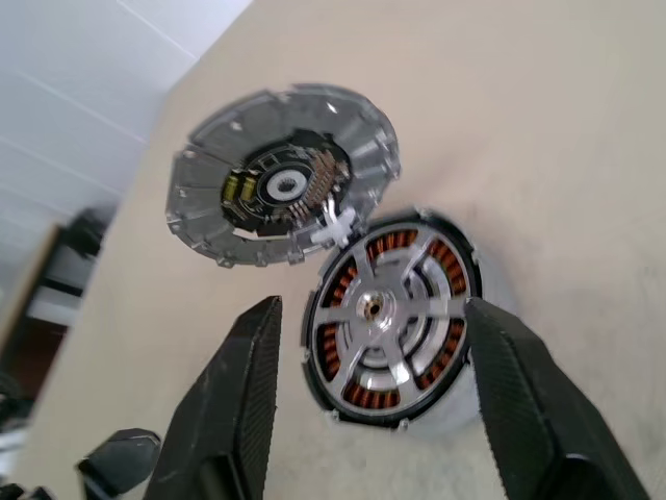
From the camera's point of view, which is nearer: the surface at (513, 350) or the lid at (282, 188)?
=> surface at (513, 350)
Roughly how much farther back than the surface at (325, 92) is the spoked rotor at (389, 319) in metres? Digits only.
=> 0.026
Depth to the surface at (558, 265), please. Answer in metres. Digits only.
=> 0.143
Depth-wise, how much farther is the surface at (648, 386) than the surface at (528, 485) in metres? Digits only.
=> 0.042
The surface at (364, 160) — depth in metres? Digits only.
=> 0.159
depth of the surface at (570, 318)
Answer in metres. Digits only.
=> 0.133
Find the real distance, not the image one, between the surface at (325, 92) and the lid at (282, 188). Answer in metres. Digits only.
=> 0.044
